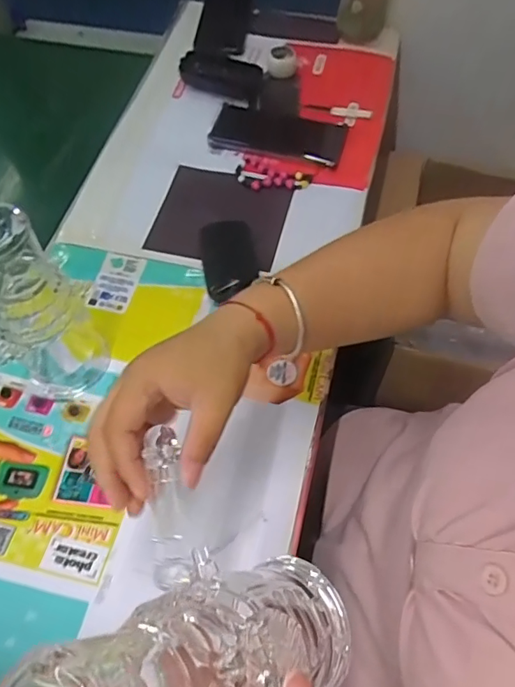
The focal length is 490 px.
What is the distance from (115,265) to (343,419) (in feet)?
1.034

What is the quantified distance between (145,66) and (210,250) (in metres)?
0.445

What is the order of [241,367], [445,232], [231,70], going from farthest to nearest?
[231,70]
[445,232]
[241,367]

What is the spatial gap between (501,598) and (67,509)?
0.335 m

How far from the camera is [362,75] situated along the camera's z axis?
755mm

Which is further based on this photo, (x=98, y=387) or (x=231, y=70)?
(x=231, y=70)

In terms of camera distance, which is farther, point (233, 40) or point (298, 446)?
point (233, 40)

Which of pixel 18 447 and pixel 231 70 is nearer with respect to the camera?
pixel 18 447

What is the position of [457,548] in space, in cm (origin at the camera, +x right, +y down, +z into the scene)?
(11.5, 11.9, 27.0)

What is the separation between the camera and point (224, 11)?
2.747ft

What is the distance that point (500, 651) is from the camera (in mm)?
228

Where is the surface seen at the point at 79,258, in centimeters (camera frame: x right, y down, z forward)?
(-19.8, -8.9, 56.7)

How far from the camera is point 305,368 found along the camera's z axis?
48.0cm

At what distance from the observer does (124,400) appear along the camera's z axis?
28.5cm

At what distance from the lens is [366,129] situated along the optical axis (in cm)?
68.2

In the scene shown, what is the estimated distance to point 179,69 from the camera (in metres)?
0.717

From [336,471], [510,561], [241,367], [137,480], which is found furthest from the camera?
[336,471]

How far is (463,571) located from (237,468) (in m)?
0.218

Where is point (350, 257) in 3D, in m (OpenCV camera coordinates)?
(0.070, -0.062, 0.386)

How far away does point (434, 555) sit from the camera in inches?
11.21

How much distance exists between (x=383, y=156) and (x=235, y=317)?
599mm

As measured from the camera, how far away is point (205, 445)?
0.291 meters

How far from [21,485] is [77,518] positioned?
6.1 cm
